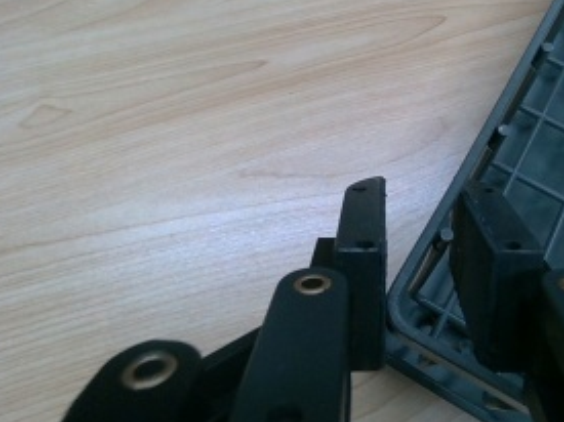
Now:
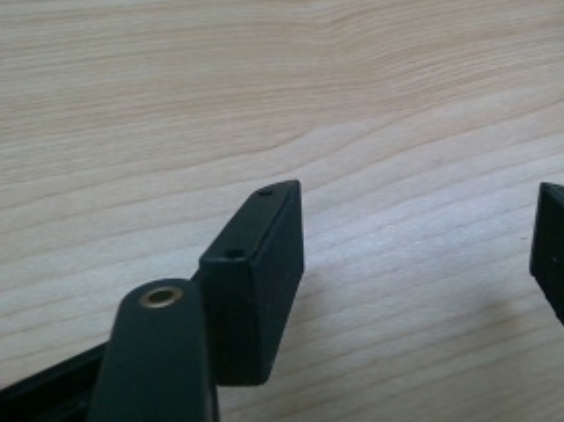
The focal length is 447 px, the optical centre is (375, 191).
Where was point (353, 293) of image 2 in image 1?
out of view
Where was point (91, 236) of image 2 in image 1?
out of view
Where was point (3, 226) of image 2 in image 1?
out of view
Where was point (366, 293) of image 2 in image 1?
out of view
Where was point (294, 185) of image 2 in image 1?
on the gripper
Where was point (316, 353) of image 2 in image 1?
out of view
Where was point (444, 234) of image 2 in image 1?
out of view
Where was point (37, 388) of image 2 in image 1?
on the gripper
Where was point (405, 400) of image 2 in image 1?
out of view
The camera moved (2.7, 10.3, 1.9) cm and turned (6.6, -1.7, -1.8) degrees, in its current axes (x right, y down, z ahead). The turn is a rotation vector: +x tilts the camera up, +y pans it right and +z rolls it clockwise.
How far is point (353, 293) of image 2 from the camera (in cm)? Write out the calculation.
Same point in image 1: out of view, so can't triangulate
Depth ≈ 11.5 cm
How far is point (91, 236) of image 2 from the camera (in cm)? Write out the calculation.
Same point in image 1: out of view, so can't triangulate
Depth ≈ 11.9 cm
